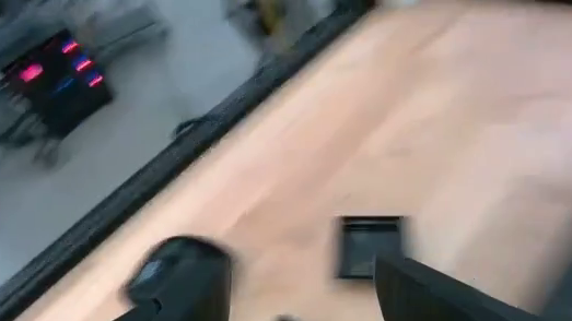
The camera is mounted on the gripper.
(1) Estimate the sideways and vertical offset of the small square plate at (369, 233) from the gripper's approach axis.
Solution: Right 3.3 inches / down 3.3 inches
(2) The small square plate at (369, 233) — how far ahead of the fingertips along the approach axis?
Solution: 7.9 inches
